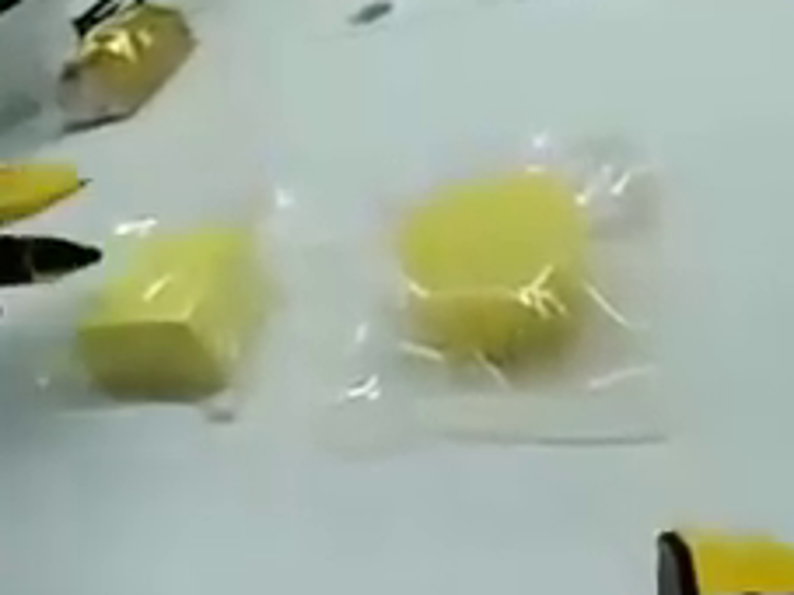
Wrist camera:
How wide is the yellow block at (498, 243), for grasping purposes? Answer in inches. 2.7
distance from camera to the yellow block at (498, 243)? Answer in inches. 11.0
